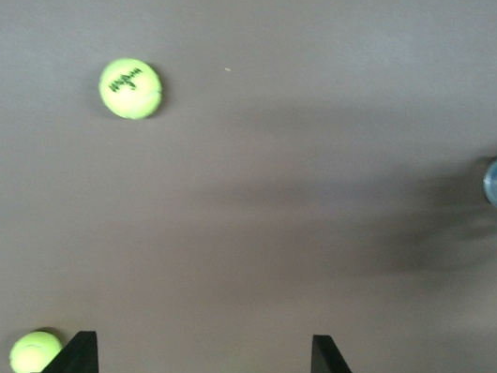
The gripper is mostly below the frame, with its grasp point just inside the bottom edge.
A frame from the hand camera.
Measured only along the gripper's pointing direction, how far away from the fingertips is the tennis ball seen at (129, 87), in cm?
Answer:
25.7 centimeters
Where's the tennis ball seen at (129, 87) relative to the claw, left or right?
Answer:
left
